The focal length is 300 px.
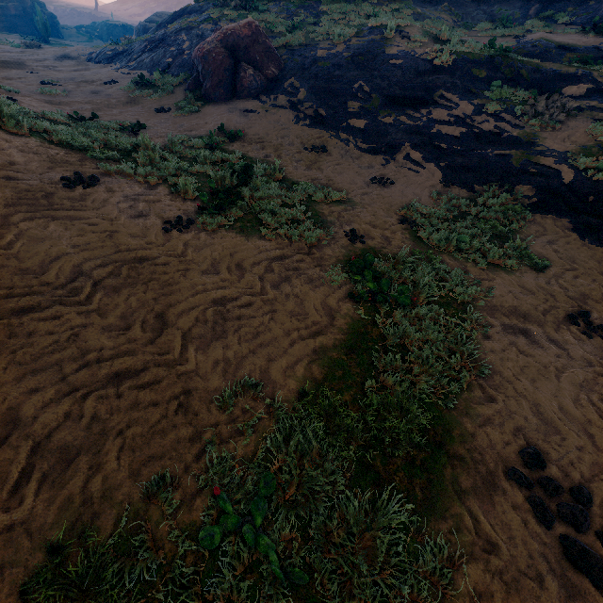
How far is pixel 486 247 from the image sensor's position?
19.7 feet

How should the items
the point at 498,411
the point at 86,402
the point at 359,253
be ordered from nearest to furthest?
the point at 86,402 → the point at 498,411 → the point at 359,253

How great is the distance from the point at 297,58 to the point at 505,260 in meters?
13.4

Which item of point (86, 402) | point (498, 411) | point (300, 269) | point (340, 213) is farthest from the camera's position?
point (340, 213)

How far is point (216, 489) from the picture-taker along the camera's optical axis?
6.30 ft

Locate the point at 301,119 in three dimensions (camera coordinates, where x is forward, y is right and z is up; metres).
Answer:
(11.18, 0.02, 6.76)

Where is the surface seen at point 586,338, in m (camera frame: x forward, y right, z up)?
(4.23, 4.00, -0.52)

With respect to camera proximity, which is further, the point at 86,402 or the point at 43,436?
the point at 86,402

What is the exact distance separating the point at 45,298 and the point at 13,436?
1621 millimetres

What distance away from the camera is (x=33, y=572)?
167 centimetres

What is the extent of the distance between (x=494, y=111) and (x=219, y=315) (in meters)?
11.1

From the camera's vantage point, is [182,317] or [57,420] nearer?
[57,420]

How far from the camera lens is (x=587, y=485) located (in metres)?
2.55

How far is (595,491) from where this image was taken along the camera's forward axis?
2.50 metres

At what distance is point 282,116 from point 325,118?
1.69 meters

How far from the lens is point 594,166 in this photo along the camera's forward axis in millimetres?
7273

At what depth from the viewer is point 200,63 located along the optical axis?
41.0ft

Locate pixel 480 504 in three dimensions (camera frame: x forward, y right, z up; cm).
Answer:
(231, 137, -156)

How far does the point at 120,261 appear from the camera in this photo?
13.2 feet

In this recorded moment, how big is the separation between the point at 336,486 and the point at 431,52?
14.9m

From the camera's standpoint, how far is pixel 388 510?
6.74 feet

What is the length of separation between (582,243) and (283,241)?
642 cm

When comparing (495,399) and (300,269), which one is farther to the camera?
(300,269)
